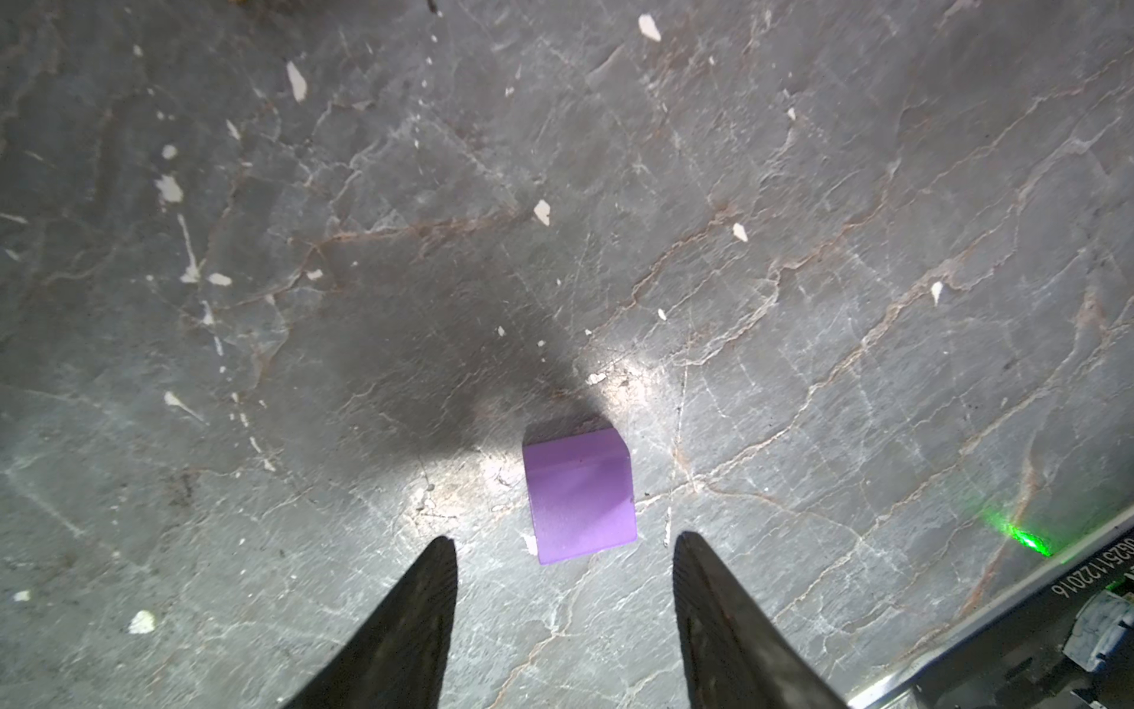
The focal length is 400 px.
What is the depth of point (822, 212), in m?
0.122
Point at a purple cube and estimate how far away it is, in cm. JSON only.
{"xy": [580, 483], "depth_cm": 11.1}
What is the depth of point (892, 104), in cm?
11.8
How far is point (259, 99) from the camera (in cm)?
9.0
